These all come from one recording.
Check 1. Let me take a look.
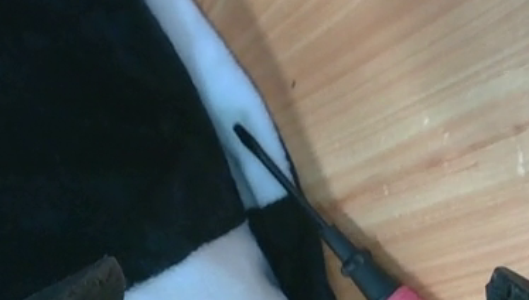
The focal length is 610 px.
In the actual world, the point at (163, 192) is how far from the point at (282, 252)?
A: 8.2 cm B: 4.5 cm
A: 8.2 cm

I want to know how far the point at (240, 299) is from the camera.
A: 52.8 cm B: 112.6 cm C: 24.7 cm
C: 24.7 cm

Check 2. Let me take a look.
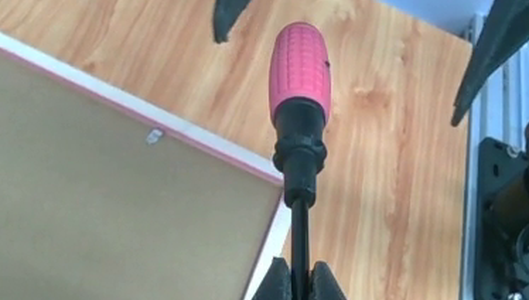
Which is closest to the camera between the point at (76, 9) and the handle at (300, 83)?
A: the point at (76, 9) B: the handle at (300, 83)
B: the handle at (300, 83)

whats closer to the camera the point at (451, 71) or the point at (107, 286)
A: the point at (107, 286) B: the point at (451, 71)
A: the point at (107, 286)

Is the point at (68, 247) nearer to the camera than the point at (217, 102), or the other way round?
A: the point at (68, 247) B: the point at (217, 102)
A: the point at (68, 247)

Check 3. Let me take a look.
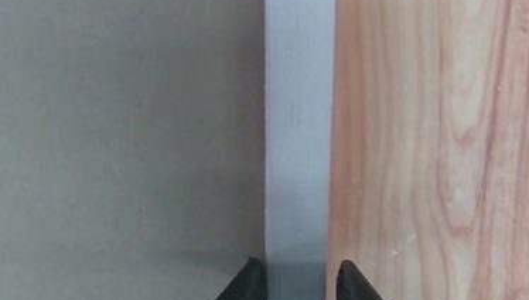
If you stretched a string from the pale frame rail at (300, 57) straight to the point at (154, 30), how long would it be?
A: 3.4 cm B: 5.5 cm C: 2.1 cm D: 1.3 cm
A: 3.4 cm

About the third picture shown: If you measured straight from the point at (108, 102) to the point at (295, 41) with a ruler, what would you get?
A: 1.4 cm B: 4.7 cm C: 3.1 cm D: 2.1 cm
B: 4.7 cm

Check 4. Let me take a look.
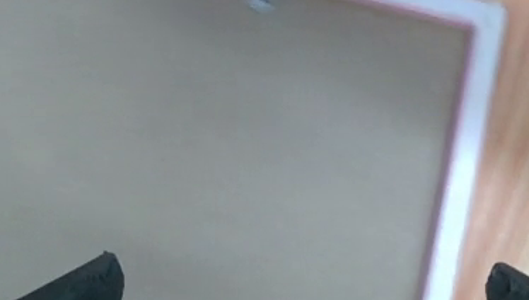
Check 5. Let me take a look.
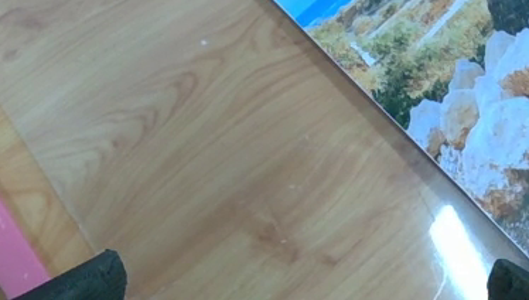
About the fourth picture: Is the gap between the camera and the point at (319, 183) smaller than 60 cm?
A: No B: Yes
B: Yes

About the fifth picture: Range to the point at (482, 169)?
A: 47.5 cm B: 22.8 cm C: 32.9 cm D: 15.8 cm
C: 32.9 cm

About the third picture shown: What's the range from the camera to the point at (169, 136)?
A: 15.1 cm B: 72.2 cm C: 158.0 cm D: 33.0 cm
A: 15.1 cm

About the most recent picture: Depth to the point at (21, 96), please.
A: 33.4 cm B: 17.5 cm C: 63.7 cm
A: 33.4 cm

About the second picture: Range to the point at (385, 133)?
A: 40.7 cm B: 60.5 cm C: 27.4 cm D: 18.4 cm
B: 60.5 cm

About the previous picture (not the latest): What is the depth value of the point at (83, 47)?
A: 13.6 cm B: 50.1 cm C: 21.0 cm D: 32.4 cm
D: 32.4 cm

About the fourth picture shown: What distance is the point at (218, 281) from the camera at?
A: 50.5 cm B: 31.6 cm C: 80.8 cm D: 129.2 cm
B: 31.6 cm

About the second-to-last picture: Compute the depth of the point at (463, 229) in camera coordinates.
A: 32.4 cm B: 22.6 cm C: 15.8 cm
A: 32.4 cm

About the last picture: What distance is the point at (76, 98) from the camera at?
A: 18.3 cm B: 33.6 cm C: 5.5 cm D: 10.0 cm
B: 33.6 cm

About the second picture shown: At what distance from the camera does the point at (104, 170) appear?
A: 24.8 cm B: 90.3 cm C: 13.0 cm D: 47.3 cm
D: 47.3 cm

